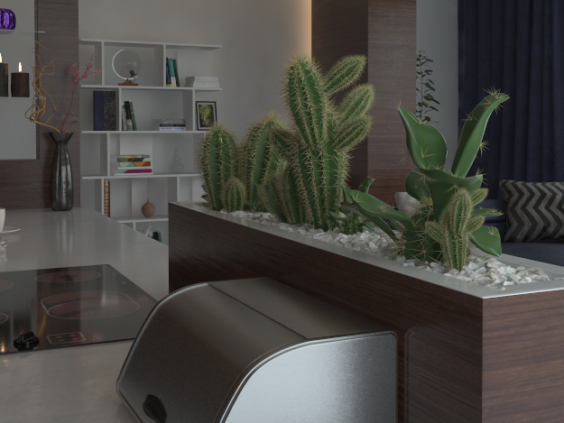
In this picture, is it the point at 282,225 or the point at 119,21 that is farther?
the point at 119,21

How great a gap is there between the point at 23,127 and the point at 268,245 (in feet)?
18.5

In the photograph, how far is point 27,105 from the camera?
6380 mm

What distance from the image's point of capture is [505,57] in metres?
7.09

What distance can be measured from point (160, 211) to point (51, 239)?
4.29 m

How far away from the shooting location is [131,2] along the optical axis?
661 cm

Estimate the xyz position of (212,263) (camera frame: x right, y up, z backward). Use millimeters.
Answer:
(-119, -89, -1393)

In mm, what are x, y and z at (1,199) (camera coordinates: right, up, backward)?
(-1224, 55, -3557)

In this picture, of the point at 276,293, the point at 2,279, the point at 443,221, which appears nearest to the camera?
the point at 443,221

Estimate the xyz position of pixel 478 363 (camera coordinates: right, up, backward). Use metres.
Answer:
(0.18, -0.13, -0.71)

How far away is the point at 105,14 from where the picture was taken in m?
6.54

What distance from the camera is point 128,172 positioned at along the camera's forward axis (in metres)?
6.48

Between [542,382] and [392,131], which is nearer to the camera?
[542,382]

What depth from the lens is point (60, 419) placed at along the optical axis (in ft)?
3.28

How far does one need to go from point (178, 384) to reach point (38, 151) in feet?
9.64

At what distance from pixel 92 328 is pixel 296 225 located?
440 millimetres

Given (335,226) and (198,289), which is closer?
(198,289)

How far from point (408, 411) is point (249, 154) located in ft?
2.43

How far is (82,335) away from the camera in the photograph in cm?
138

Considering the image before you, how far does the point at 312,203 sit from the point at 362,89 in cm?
19

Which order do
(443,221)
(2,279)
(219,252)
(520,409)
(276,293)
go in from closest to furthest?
(520,409)
(443,221)
(276,293)
(219,252)
(2,279)

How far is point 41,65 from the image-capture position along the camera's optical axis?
11.7 ft

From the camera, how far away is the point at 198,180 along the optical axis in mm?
6953
